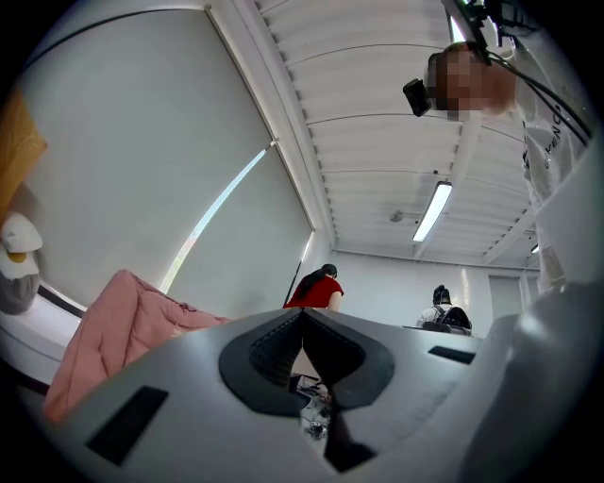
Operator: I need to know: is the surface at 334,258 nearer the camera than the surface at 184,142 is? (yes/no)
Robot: No.
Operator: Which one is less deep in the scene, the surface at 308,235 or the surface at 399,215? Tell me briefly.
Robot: The surface at 399,215, I think.
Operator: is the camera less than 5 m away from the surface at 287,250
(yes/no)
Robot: Yes.
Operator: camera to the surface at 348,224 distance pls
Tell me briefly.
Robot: About 2.81 m.
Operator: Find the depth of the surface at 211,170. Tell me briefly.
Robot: I'd say 0.87 m.
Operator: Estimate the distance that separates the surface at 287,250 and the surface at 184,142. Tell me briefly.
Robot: ~1.64 m
